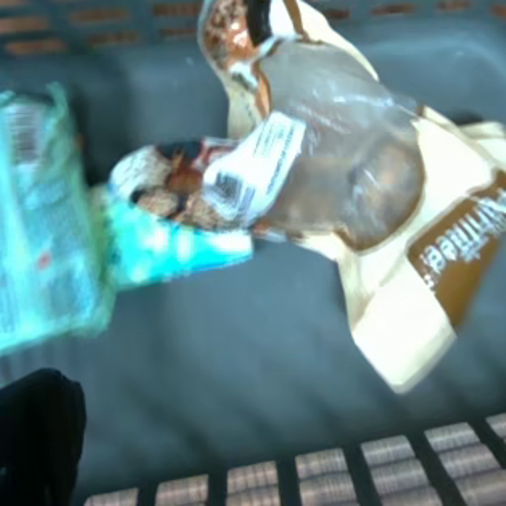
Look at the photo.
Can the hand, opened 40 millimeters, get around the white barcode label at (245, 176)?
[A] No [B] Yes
[B] Yes
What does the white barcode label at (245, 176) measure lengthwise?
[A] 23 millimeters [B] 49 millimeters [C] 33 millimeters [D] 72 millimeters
[B] 49 millimeters
